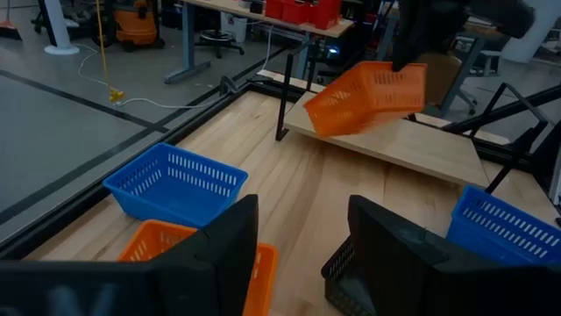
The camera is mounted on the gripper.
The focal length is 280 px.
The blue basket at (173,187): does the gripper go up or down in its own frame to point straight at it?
down

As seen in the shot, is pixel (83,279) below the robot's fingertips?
yes

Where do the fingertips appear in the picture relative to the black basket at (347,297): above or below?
above

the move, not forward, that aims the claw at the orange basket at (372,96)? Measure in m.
right: 0.098 m, up: 0.012 m

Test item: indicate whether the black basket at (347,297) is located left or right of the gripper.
right

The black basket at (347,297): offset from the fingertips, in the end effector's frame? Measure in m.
right: 0.056 m, down: 0.176 m, forward: 0.129 m

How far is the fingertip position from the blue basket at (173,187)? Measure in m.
0.374 m

